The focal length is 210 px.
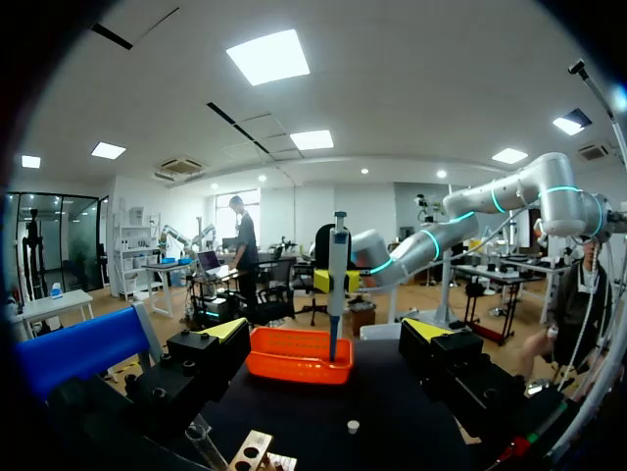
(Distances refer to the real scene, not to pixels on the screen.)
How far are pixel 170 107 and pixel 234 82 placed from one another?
0.844 m

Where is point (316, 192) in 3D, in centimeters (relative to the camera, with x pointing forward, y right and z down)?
(532.7, -17.0, -138.1)

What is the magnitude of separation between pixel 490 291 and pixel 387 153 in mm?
3407

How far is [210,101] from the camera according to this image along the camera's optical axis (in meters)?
1.603

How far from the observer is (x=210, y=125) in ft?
6.850

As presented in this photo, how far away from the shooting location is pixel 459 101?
5.160 feet

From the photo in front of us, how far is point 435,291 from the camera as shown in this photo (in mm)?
3666

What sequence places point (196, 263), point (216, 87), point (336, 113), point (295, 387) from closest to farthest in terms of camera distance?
1. point (295, 387)
2. point (216, 87)
3. point (336, 113)
4. point (196, 263)

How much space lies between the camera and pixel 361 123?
2468 millimetres

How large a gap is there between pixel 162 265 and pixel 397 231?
16.966 feet

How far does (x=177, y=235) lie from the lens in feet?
7.395

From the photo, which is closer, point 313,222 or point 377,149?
point 377,149

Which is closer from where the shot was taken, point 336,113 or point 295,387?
point 295,387

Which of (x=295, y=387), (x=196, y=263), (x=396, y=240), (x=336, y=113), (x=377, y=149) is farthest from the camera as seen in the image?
(x=396, y=240)

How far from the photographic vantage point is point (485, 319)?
2.088m

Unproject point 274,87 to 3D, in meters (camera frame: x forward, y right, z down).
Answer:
(1.626, -0.495, -1.604)

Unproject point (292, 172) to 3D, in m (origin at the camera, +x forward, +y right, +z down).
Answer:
(4.330, -0.678, -1.607)

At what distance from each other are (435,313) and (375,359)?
2252 millimetres

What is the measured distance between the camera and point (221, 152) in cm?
305.0

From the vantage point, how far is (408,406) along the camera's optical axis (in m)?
0.329

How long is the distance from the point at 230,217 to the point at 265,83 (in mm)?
4752

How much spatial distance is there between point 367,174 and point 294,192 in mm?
2002

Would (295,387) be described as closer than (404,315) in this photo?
Yes
